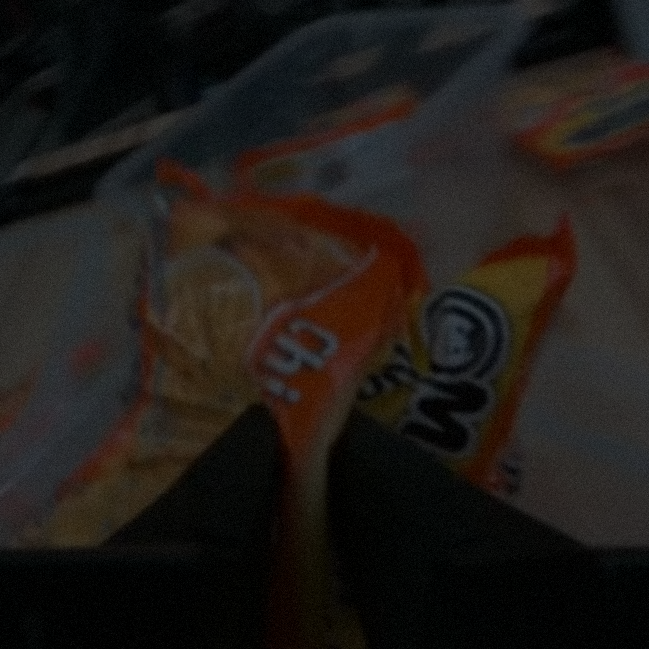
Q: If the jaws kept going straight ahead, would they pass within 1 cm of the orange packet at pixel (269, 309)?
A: no
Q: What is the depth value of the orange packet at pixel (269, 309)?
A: about 10.5 cm
